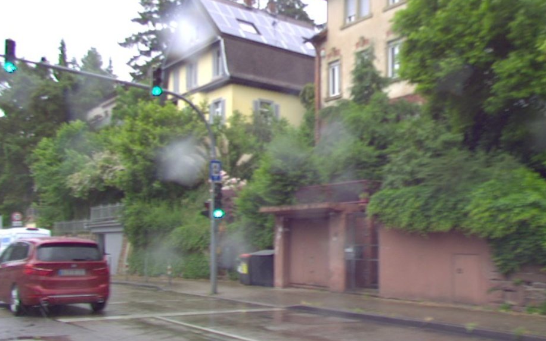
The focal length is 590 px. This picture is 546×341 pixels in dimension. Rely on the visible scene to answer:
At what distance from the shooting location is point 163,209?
2651cm

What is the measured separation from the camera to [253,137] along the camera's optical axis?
34.5 meters

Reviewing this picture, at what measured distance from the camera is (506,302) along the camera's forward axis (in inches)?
451

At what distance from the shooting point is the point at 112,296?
489 inches

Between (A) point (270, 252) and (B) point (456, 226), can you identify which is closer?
(B) point (456, 226)

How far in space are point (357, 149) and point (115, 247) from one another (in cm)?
1720

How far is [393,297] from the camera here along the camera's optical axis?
14.2 meters

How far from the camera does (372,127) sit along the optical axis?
19.7m

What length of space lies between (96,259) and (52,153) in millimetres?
32106

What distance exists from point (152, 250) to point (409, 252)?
16.3m

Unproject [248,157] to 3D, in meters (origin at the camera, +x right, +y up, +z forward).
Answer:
(-1.22, 0.63, 31.05)

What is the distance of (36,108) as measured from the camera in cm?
5158

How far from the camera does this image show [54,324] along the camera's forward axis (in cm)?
1148

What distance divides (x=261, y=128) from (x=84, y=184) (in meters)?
10.8

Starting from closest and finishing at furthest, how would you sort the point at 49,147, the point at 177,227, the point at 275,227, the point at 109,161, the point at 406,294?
the point at 406,294 → the point at 275,227 → the point at 177,227 → the point at 109,161 → the point at 49,147

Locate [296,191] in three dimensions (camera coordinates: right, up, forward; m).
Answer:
(0.78, -0.66, 19.24)

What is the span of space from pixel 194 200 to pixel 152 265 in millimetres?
3525

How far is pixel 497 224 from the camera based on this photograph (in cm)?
1138

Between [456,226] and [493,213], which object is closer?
[493,213]

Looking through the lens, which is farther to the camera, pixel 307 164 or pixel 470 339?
pixel 307 164

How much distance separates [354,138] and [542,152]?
276 inches

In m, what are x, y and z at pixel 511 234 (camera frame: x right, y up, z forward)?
(4.68, -1.19, 11.20)

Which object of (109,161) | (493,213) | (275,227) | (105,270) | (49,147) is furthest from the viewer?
(49,147)
